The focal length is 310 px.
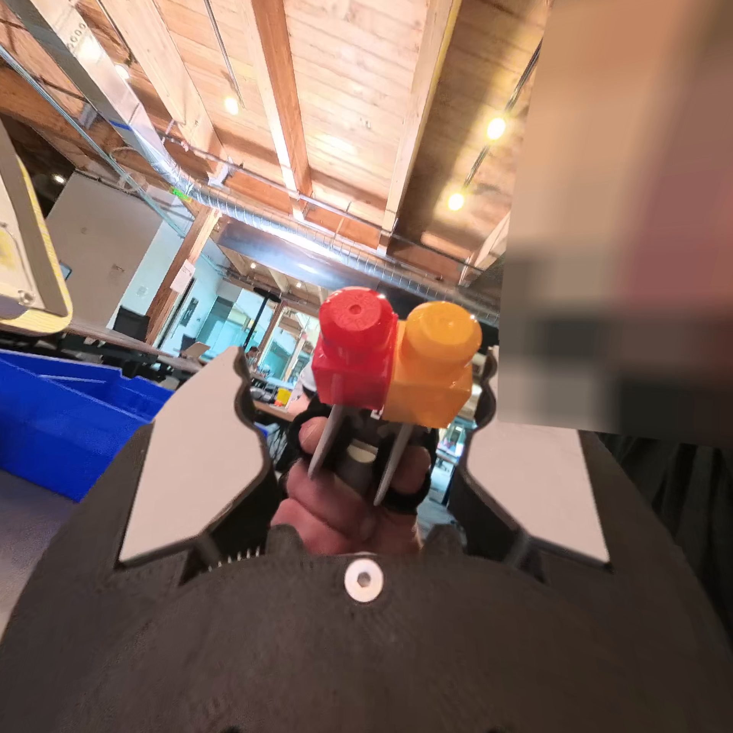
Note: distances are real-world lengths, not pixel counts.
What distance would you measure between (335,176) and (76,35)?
7.734 feet

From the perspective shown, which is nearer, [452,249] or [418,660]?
[418,660]

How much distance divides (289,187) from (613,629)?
170.62 inches

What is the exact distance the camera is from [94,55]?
2.54 metres

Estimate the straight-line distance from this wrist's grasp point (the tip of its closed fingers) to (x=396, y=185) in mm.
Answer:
3397

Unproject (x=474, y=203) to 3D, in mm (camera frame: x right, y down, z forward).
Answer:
(1189, -1792, 3377)

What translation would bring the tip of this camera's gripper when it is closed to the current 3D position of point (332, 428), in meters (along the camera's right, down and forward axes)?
(-0.017, 0.041, 0.008)

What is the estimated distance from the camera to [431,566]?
5.1 cm

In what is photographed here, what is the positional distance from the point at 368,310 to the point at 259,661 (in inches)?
3.54

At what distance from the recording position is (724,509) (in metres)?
0.20

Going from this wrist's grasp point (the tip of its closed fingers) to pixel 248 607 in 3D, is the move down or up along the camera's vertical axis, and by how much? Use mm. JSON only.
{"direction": "down", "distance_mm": 46}

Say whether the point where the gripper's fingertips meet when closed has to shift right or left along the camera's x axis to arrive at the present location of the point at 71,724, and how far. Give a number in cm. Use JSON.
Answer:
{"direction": "left", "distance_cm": 3.5}

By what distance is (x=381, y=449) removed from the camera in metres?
0.20

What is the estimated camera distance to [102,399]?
0.51m

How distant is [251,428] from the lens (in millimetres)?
84

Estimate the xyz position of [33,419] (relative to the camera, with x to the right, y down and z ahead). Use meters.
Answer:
(-0.339, 0.054, 0.313)

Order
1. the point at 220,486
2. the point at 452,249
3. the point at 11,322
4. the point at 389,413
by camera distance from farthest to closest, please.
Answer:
the point at 452,249 > the point at 11,322 > the point at 389,413 > the point at 220,486

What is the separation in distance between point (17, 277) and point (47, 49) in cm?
400.2

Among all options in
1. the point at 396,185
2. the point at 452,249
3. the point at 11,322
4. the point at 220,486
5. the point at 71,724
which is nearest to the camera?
the point at 71,724

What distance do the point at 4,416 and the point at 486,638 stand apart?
0.47 m

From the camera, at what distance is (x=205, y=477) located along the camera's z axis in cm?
6.9

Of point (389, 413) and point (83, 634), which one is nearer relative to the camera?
point (83, 634)

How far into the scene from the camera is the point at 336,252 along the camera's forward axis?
4022 mm

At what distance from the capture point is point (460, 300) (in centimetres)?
403.9

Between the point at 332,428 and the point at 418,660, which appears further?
the point at 332,428

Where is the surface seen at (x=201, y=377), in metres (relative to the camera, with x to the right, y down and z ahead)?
(-0.054, 0.004, 0.100)

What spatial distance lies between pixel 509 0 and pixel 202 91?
312.0cm
